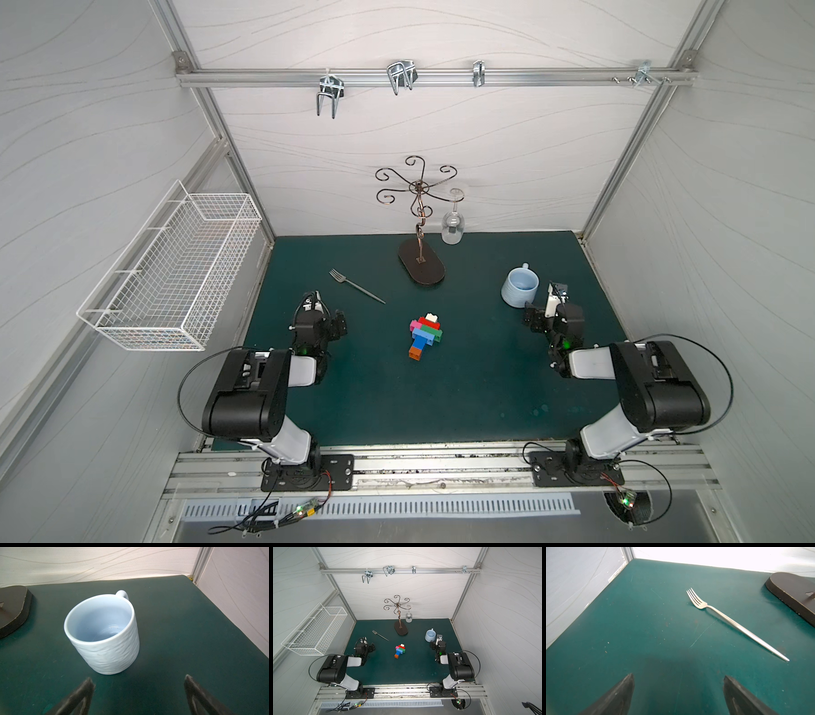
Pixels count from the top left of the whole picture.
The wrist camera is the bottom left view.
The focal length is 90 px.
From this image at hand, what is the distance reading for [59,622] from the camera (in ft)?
0.810

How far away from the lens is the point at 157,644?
0.671 ft

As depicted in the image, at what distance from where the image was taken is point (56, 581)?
39.4cm

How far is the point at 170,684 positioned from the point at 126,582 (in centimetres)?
36.2

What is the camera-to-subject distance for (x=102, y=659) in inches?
5.33

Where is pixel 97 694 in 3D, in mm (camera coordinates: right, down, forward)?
(-60, 96, 150)

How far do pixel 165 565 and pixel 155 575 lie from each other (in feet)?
0.171

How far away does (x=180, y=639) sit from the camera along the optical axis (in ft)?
0.701

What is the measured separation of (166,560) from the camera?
0.379m

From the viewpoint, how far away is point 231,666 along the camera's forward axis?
0.177 m

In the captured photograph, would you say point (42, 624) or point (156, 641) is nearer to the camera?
point (156, 641)

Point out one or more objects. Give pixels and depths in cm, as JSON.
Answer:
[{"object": "mug", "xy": [113, 654], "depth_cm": 13.3}]

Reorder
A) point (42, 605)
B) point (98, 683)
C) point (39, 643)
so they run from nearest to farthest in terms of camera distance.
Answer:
point (98, 683)
point (39, 643)
point (42, 605)

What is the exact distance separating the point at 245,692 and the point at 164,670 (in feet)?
0.424

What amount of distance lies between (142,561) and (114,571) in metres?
0.121

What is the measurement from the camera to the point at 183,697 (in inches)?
5.82

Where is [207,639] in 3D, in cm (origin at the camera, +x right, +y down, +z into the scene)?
(16.4, 2.0, 21.5)

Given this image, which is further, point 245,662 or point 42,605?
point 42,605
